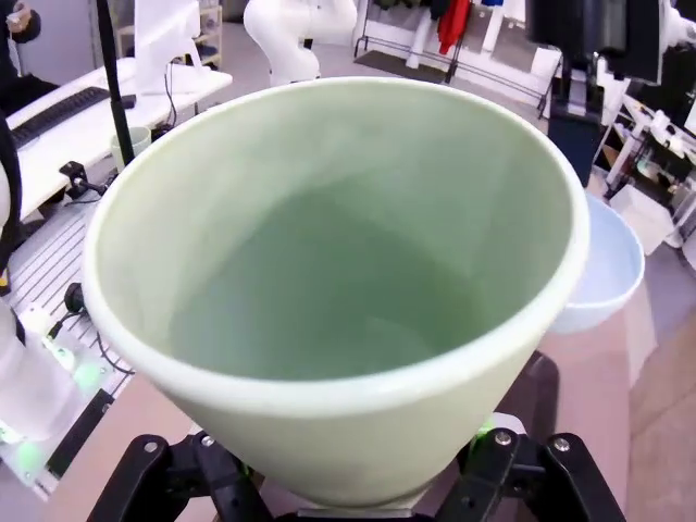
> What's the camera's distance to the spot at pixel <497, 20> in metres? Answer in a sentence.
The range from the camera to the spot at pixel <497, 20> is 3.023 m.
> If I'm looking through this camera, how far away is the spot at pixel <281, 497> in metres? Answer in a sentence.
The range from the camera to the spot at pixel <281, 497> is 0.317 m.
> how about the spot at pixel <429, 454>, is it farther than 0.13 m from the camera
No
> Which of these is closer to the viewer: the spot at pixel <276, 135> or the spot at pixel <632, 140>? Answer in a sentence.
Of the spot at pixel <276, 135> and the spot at pixel <632, 140>, nearest the camera position is the spot at pixel <276, 135>.
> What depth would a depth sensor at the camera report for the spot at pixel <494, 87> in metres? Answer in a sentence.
The picture puts the spot at pixel <494, 87> at a depth of 3.518 m.
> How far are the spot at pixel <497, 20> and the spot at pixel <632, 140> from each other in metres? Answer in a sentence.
distance from the spot at pixel <497, 20> to the spot at pixel <632, 140> is roughly 1.786 m
